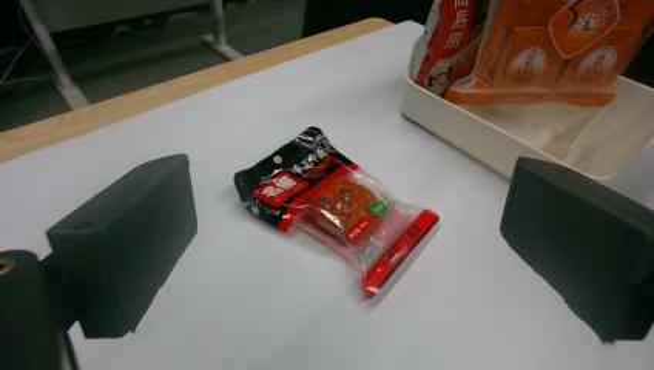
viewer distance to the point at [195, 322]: 8.6 inches
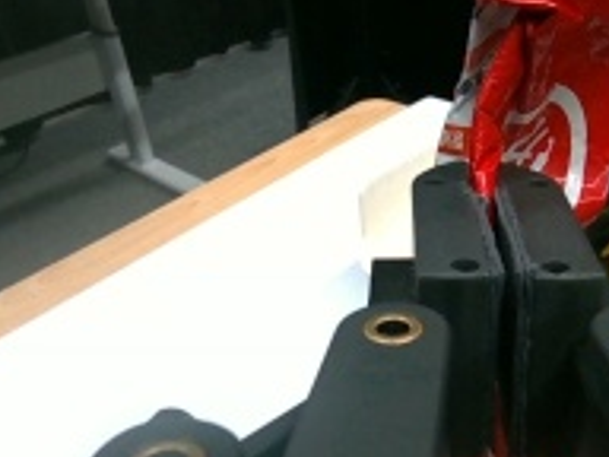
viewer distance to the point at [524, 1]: 4.1 inches
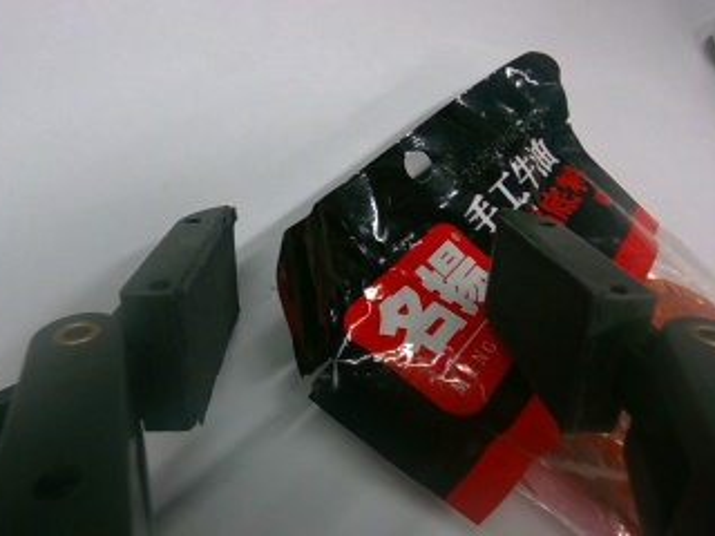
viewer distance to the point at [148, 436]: 3.4 inches
